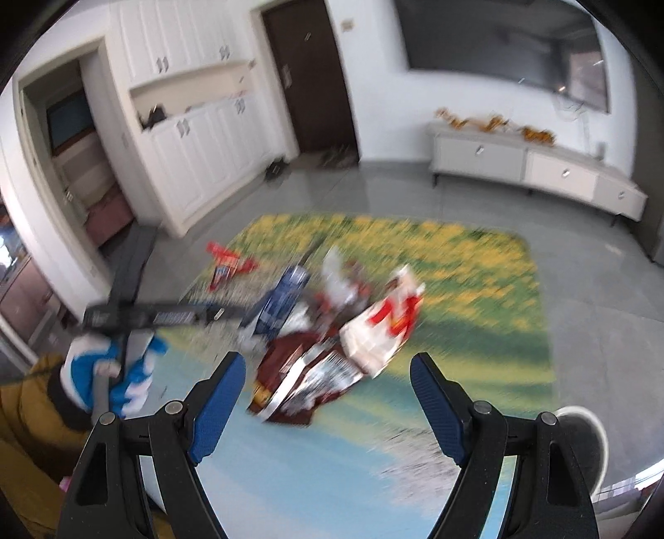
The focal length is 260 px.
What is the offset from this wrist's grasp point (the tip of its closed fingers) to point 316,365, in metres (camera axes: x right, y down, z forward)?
(-0.012, 0.040, 0.117)

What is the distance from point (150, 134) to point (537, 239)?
2.56 metres

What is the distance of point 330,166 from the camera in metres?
2.04

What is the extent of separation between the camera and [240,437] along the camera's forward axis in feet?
0.76

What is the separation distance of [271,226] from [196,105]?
7.404 feet

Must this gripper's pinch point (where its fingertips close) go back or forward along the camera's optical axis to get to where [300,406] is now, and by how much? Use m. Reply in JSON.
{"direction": "forward", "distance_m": 0.107}

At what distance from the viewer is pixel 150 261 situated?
1683mm

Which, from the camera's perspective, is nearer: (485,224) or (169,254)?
(485,224)

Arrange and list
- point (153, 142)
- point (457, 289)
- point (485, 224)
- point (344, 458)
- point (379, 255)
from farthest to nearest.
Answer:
point (153, 142), point (485, 224), point (379, 255), point (457, 289), point (344, 458)

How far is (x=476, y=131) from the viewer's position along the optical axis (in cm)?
117.8

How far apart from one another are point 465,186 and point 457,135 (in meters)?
0.39

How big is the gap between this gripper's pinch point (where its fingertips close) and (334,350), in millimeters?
131

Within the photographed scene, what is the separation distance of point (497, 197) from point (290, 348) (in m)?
1.70

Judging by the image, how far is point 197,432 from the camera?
0.07m

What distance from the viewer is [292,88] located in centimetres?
212.4

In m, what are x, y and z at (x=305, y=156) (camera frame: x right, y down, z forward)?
(-0.250, -1.494, 2.594)

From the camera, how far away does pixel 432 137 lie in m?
1.29

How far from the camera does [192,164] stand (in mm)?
1701

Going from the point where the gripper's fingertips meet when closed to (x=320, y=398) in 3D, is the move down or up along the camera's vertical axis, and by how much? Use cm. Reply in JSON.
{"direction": "down", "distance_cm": 7.5}

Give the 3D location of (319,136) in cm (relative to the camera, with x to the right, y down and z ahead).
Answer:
(-8.9, -166.9, 243.6)

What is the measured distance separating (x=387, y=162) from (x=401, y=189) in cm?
43.8

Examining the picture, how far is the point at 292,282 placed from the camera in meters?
0.34

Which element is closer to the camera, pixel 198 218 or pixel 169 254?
pixel 169 254

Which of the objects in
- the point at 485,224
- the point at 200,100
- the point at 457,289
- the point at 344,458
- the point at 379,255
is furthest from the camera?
the point at 200,100

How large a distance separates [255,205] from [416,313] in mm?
1842

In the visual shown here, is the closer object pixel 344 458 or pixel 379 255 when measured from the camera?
pixel 344 458

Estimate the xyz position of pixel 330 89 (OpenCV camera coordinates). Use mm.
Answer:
(26, -1987, 1971)
